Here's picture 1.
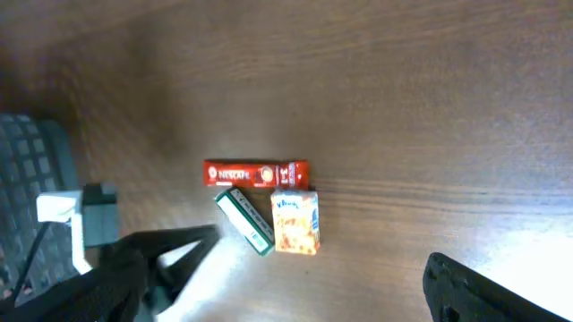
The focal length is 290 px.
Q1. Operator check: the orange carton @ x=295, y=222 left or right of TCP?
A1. Easy: right.

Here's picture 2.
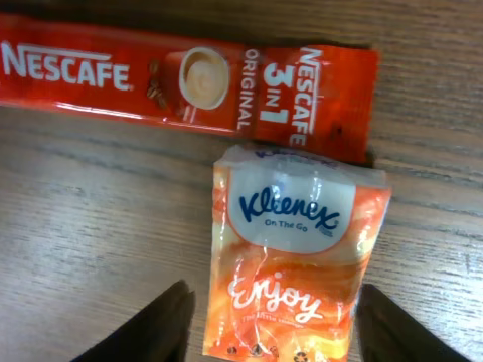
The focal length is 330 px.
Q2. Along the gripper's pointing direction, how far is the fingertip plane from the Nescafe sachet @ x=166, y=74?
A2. 0.039 meters from the fingertips.

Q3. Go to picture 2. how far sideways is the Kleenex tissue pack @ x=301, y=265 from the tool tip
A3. About 0.009 meters right.

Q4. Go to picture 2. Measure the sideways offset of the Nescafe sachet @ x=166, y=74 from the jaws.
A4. About 0.035 meters left.

